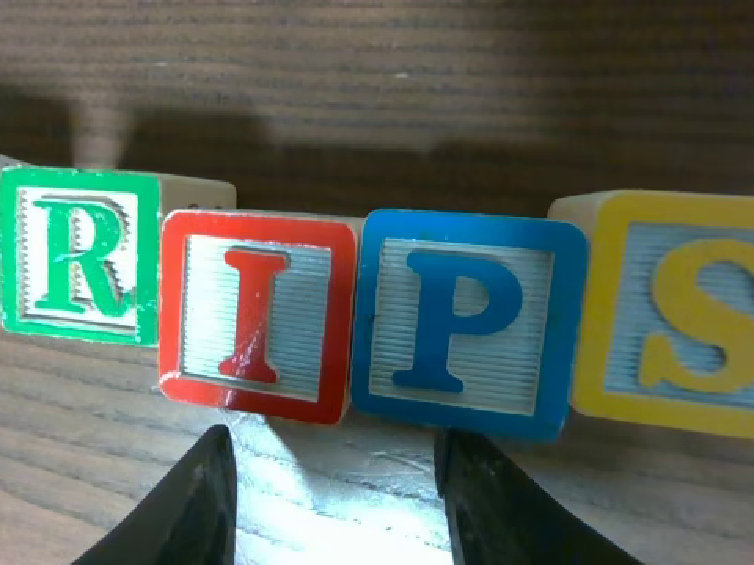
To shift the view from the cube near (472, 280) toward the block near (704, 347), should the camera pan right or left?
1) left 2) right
2
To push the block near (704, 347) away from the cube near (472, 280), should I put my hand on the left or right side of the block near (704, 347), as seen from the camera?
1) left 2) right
1
